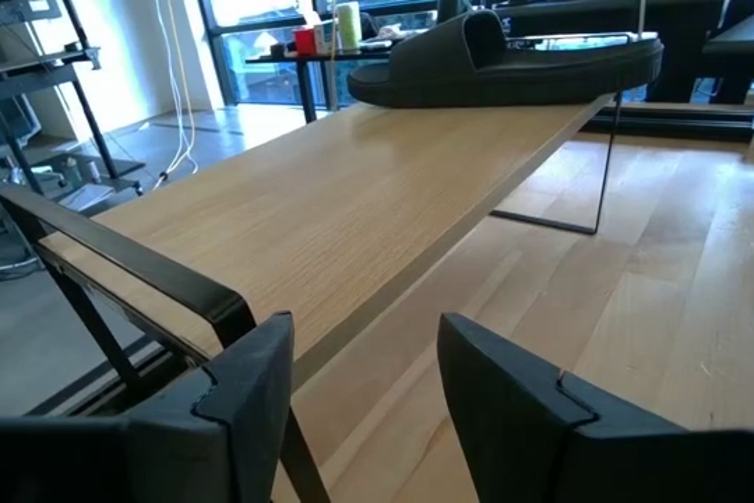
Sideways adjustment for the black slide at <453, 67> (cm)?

Should be 8.7 centimetres to the right.

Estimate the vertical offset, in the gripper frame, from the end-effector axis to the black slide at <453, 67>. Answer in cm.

Move the gripper 7.4 centimetres up.

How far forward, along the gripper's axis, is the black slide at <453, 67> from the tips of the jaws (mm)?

Close to 285 millimetres.

